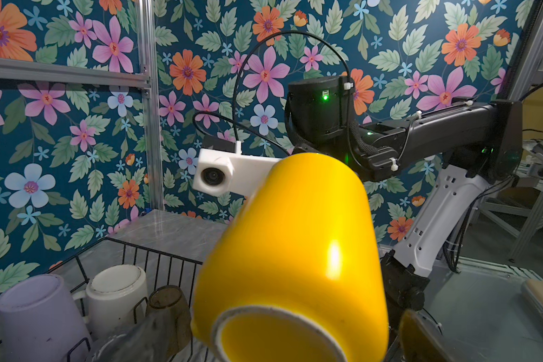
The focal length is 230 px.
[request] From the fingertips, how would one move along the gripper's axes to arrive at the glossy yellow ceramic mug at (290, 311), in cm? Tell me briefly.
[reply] That's 0.3cm right, 1.8cm up and 0.7cm back.
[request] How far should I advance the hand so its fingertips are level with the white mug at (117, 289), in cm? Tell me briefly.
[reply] Around 20.9cm to go.
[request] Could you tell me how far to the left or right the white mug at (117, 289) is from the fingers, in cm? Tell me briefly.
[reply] 26.2cm left.
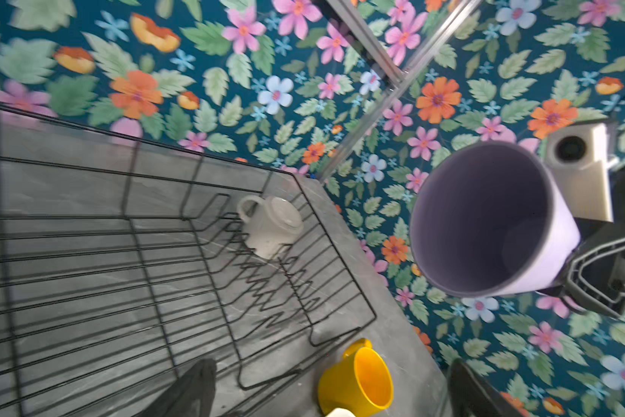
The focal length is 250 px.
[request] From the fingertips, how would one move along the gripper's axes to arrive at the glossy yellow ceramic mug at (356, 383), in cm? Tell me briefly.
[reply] That's 3.6cm right, 25.0cm down and 16.4cm forward.
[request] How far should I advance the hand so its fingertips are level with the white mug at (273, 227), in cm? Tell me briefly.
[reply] Around 32.6cm to go.
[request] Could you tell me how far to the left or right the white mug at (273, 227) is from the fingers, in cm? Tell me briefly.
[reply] 9.7cm left.
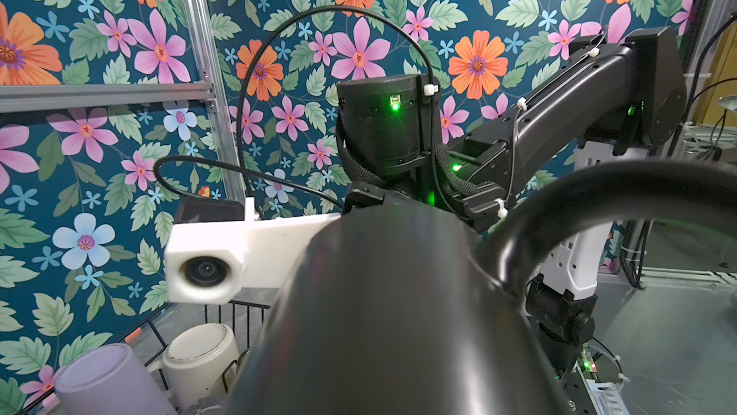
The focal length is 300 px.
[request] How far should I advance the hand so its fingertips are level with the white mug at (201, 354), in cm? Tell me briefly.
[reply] Around 22.4cm to go.
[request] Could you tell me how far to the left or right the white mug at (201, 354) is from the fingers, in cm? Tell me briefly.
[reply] 25.1cm left.
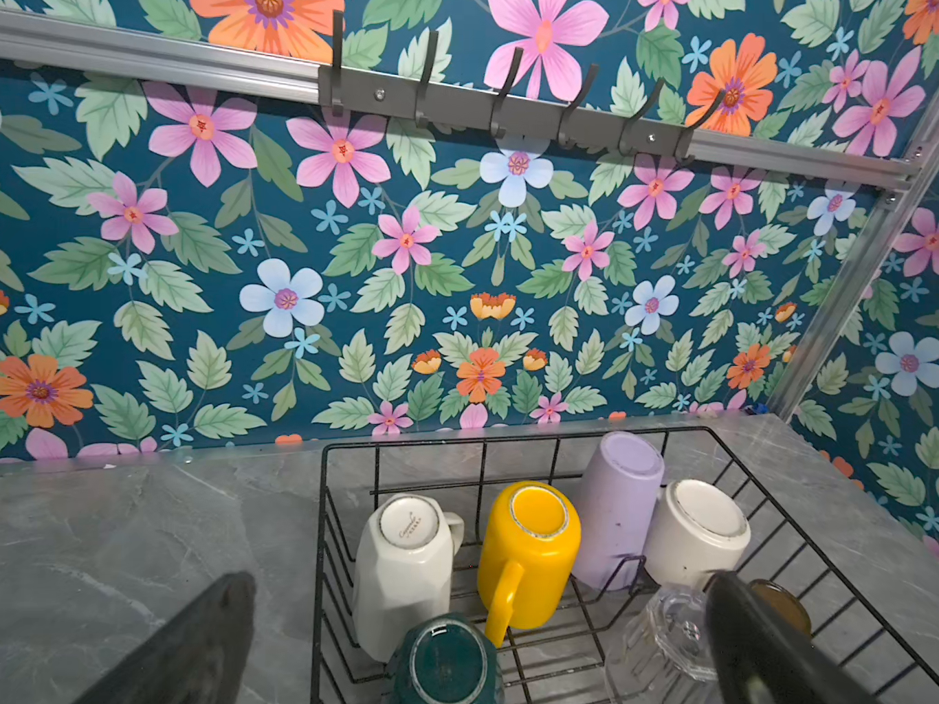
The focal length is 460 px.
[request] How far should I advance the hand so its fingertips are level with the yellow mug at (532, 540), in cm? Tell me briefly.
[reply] Around 20.4cm to go.
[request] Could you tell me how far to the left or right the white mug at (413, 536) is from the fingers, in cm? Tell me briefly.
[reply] 4.8cm left.
